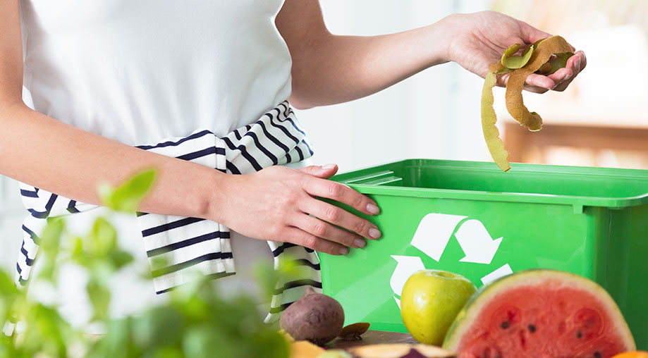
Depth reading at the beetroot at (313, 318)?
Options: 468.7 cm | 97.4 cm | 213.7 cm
97.4 cm
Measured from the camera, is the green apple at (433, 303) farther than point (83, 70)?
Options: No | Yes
No
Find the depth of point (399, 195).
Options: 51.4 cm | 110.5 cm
110.5 cm
